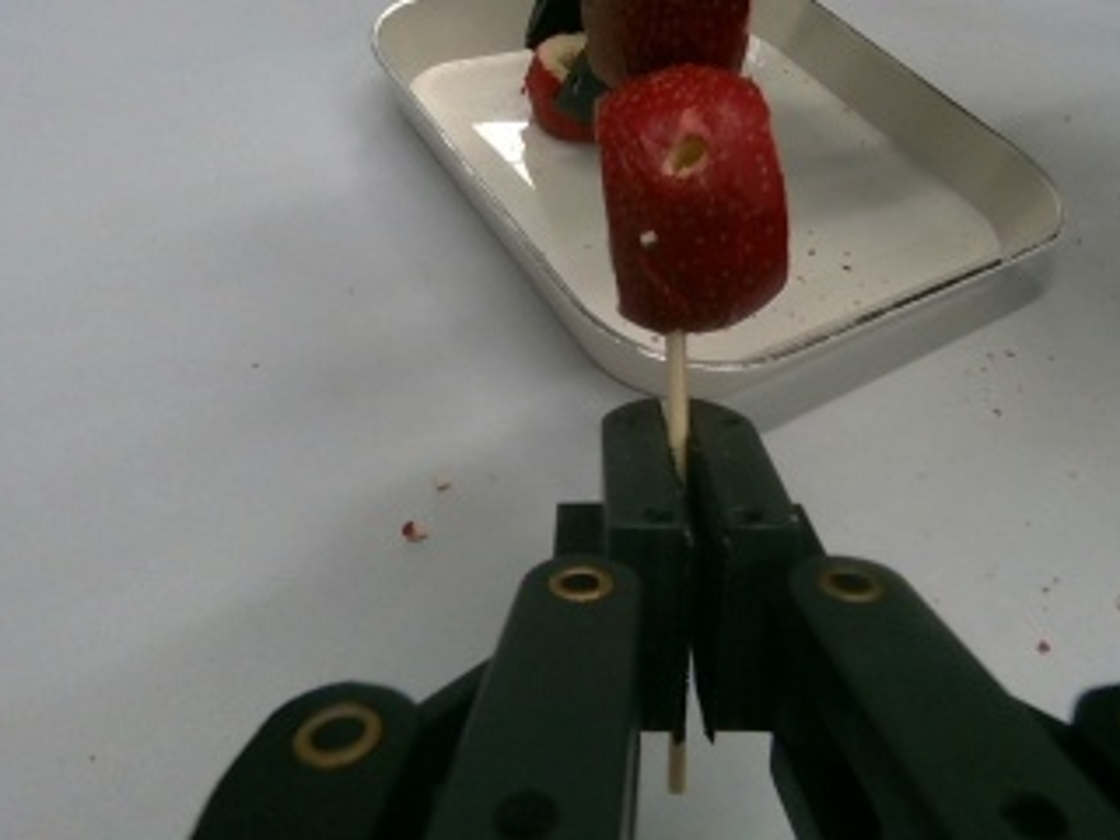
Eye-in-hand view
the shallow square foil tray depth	21.9 cm
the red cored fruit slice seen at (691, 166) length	2.8 cm
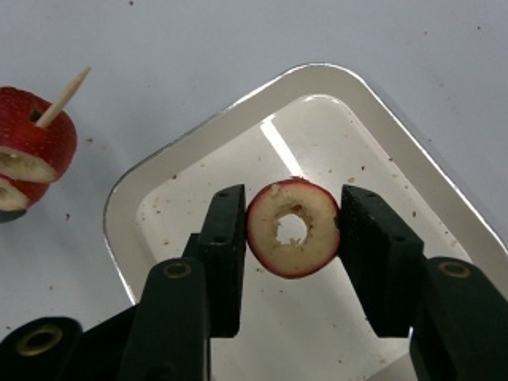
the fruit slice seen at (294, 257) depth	8.2 cm
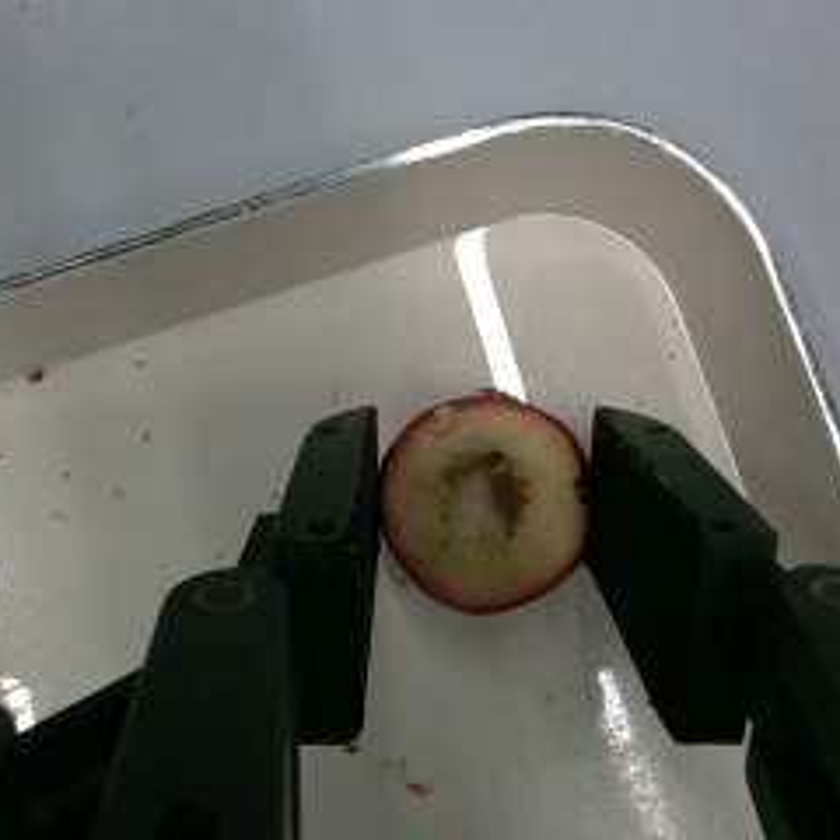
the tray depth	12.0 cm
